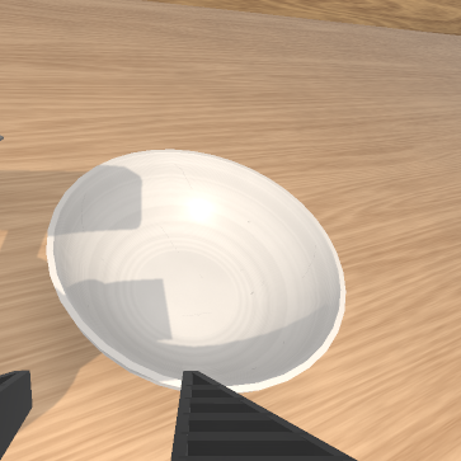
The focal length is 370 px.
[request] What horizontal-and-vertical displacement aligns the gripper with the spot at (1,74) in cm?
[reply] Needs 16.4 cm to the left and 15.6 cm up to point at the spot at (1,74).
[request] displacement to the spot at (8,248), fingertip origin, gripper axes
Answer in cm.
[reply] You'd move 9.6 cm to the left, 1.3 cm up and 14.1 cm forward.
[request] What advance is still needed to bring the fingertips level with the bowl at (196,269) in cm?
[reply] 15.9 cm ahead.
